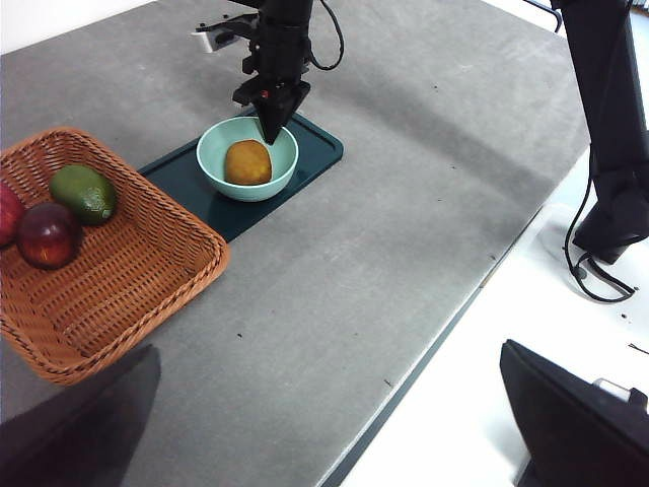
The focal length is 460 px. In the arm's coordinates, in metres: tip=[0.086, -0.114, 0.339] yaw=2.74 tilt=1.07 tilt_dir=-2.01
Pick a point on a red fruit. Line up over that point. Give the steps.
Red fruit: at (48, 240)
Spot straight below the gripper: below the picture
Offset right in the picture: about -0.264 m
Offset up in the picture: about 0.242 m
Picture right, in the arm's axes = (cos(yaw), sin(yaw)) = (cos(2.74), sin(2.74)) = (-0.920, 0.391)
Picture up, in the arm's axes = (-sin(yaw), cos(yaw)) = (-0.391, -0.920)
Move = offset right * picture right + offset up * picture up = -0.264 * (-0.920, 0.391) + 0.242 * (-0.391, -0.920) = (0.148, -0.326) m
Goal = tip + move = (0.086, -0.114) + (0.148, -0.326) = (0.234, -0.440) m
Length of the move = sqrt(0.148^2 + (-0.326)^2) = 0.358 m
Lined up already (within 0.02 m)? 0.358 >= 0.02, so no
